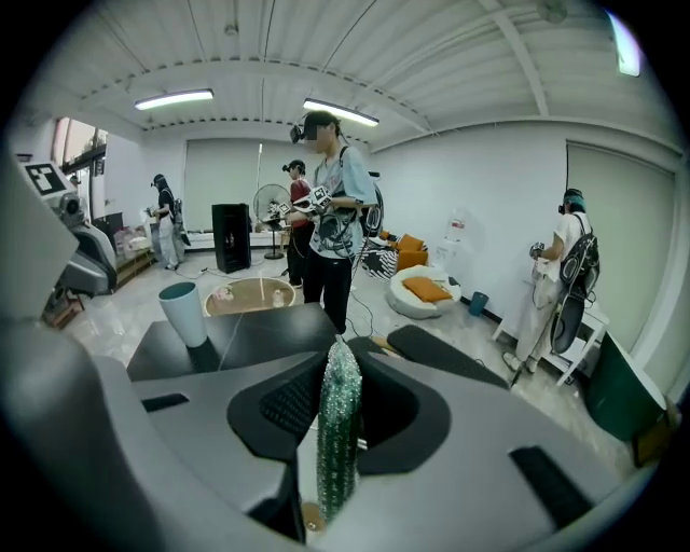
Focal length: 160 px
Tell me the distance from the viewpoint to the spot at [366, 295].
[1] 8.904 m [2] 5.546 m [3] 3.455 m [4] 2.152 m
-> [4] 2.152 m
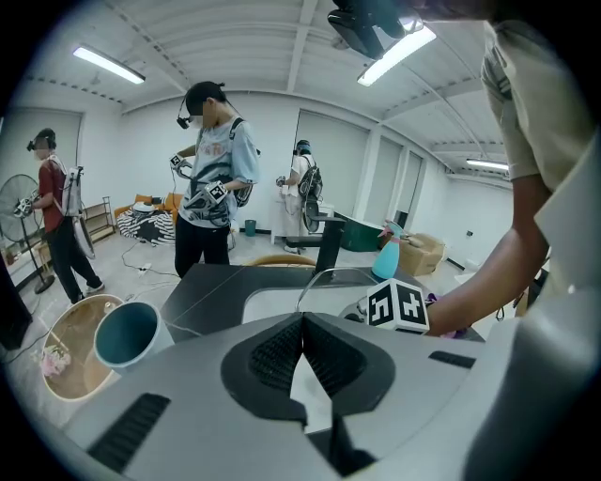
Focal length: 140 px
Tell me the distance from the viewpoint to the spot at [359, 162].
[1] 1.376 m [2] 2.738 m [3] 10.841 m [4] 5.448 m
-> [2] 2.738 m
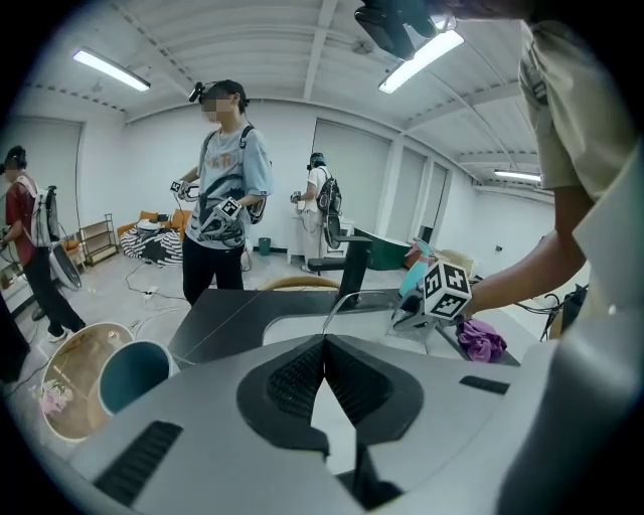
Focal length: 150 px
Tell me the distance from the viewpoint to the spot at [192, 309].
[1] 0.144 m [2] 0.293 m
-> [2] 0.293 m
